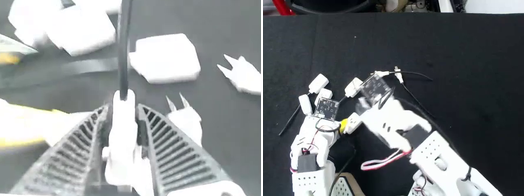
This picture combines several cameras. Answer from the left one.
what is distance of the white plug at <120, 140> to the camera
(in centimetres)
11.3

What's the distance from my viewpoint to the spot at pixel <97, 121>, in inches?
4.6

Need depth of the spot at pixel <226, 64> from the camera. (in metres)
0.257

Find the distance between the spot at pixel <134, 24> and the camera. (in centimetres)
27.6

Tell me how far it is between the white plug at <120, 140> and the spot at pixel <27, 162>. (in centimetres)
14.4

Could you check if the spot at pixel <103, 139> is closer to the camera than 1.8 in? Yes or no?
No

